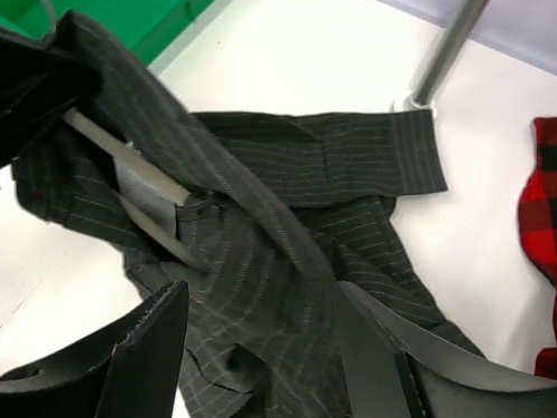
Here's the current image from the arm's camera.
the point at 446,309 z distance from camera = 19.0 in
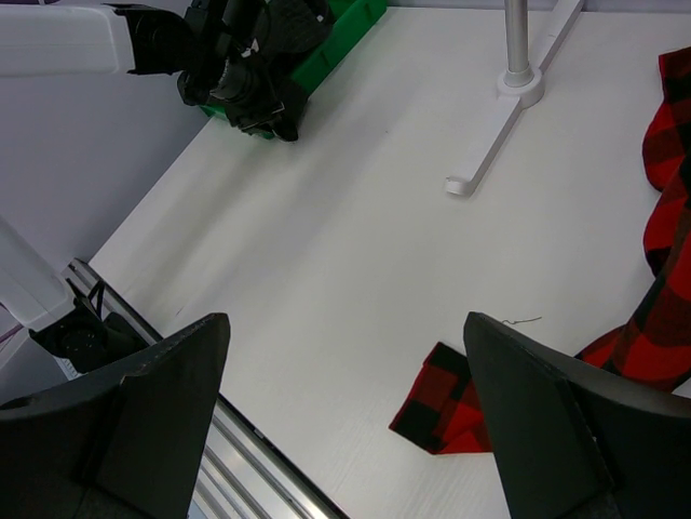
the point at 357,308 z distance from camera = 19.8 in
